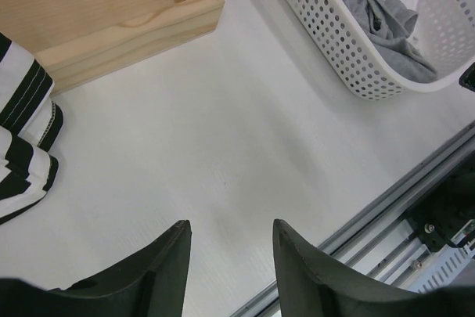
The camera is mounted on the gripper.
the fabric near (385, 19) L/R of the fingertips: Right
lens-to-fabric near (385, 19) distance: 15.5 inches
